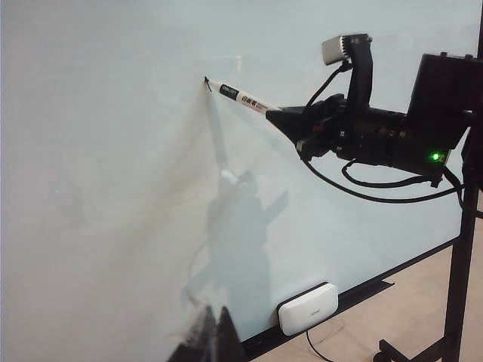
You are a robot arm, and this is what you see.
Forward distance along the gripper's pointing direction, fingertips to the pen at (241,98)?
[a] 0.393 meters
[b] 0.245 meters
a
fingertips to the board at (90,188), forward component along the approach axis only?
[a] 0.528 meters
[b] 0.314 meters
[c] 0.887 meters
b
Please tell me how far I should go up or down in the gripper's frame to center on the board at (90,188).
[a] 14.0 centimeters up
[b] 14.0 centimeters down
b
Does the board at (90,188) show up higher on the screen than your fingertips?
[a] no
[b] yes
b
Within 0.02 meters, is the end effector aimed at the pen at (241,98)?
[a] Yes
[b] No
b
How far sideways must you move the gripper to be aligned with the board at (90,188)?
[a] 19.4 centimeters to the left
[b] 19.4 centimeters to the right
a
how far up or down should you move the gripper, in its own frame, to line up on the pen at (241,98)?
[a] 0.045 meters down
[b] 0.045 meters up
a
